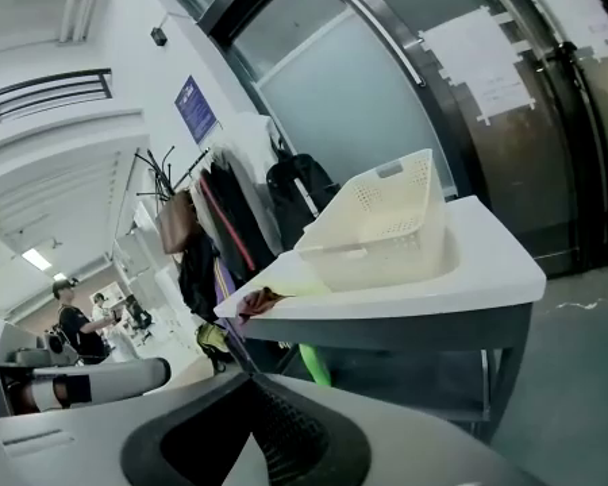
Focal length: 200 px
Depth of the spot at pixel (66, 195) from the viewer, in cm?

154.7 centimetres

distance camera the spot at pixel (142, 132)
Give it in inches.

62.3 inches

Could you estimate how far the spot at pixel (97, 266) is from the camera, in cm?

344.8 centimetres

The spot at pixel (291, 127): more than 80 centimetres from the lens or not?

Yes

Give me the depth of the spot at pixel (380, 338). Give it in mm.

328 millimetres

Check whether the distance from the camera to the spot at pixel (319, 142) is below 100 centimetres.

No

